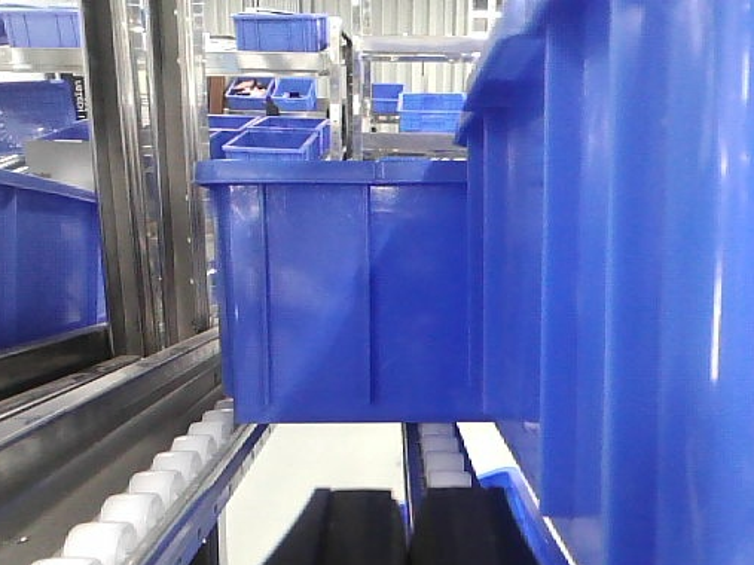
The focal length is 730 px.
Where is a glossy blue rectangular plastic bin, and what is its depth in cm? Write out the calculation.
Position in the image: (347, 326)
Endpoints: (338, 162), (342, 419)
Size in pixels = √((342 − 338)² + (419 − 162)²) = 257 px
Actual size ≈ 17.5 cm
Distance from the camera = focal length × actual size ÷ size in pixels = 730 × 17.5 ÷ 257 = 49.7 cm
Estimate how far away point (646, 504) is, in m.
0.187
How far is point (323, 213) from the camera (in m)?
0.494
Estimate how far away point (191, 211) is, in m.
0.904
